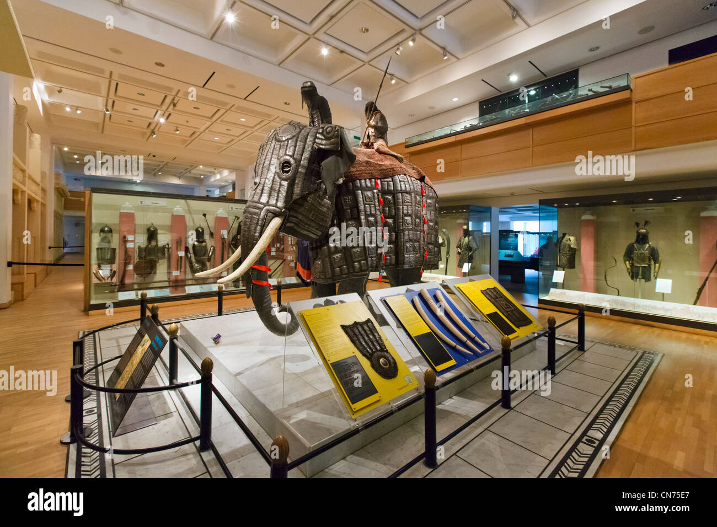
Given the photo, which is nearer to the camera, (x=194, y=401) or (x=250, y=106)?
(x=194, y=401)

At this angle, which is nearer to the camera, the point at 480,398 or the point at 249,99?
the point at 480,398

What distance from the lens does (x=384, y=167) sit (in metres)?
2.54

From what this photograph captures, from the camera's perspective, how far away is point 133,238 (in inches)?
225

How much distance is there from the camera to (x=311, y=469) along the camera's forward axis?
1551 mm

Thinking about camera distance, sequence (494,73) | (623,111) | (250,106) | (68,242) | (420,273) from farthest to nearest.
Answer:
1. (68,242)
2. (250,106)
3. (494,73)
4. (623,111)
5. (420,273)

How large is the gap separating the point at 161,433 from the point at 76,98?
29.9ft

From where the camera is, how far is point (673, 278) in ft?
16.6

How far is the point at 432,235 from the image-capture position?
121 inches

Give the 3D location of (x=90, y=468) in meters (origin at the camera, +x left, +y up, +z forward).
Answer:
(1.32, -1.01, 1.59)

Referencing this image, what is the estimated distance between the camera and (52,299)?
6109mm

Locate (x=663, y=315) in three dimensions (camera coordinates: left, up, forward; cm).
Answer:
(-450, -77, 479)

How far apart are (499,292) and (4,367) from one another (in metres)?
4.57

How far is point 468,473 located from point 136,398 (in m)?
2.21

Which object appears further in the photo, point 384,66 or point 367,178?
point 384,66

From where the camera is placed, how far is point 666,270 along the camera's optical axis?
202 inches

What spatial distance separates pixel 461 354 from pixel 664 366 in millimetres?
2462

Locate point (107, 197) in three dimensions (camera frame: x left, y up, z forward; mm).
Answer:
(4152, 1089, 5352)

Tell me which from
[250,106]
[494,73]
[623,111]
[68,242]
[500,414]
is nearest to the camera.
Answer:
[500,414]

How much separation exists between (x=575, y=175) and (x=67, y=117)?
11.7 m

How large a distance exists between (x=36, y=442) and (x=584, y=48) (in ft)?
27.2

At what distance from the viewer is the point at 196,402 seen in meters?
2.25

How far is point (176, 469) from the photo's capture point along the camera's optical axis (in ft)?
5.20
